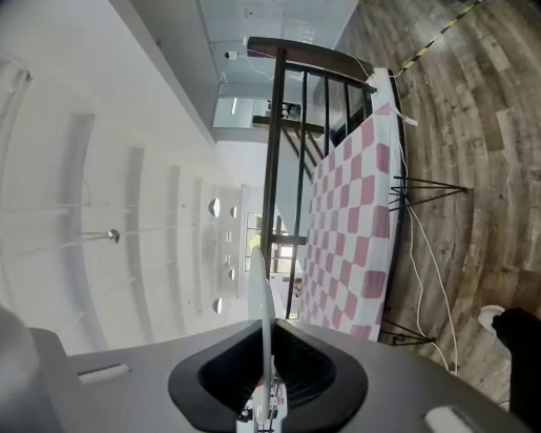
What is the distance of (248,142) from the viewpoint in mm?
3547

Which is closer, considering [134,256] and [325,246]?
[325,246]

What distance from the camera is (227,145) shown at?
3572mm

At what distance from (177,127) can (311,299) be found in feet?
10.311

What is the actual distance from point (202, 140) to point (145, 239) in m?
2.461

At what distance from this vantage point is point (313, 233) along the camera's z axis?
0.863 m

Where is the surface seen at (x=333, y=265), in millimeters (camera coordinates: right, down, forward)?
(251, 190, 582)

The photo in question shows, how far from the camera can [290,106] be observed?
4.277 m

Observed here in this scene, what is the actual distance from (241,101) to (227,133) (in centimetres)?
123.3

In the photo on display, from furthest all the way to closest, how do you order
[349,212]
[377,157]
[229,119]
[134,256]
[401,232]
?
[229,119] > [134,256] > [401,232] > [349,212] > [377,157]

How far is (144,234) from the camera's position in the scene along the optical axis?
298.8 centimetres

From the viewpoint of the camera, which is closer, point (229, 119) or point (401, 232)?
point (401, 232)

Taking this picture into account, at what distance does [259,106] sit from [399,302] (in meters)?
4.853

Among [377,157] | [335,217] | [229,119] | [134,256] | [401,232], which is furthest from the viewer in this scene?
[229,119]

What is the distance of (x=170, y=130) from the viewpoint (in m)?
2.432

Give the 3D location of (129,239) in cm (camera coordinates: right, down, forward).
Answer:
(-288.5, 37.0, 261.3)

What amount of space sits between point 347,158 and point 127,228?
12.392ft

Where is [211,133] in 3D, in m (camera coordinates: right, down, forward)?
(-1.363, -1.959, 3.477)

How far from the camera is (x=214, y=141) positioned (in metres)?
3.497

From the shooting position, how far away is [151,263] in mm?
3171

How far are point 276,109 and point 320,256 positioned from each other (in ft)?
3.455

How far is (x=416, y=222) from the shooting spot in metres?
0.869

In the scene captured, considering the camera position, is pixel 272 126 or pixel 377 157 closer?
pixel 377 157
